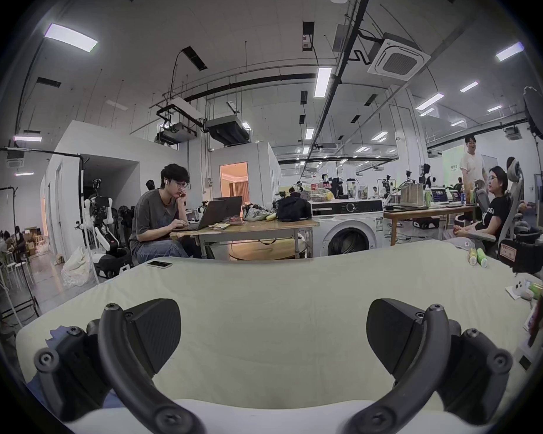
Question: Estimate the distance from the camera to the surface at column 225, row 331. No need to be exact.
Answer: Around 361 mm.

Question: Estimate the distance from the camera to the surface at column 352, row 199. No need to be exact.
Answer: Around 1205 mm.

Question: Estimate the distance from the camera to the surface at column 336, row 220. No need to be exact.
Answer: Around 1167 mm.

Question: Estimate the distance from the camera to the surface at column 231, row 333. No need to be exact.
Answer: Around 355 mm.

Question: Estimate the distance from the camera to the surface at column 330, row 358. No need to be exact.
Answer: Around 248 mm.

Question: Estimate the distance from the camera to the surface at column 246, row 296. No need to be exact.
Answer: Around 547 mm.

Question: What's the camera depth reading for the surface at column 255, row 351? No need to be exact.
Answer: That's 295 mm.

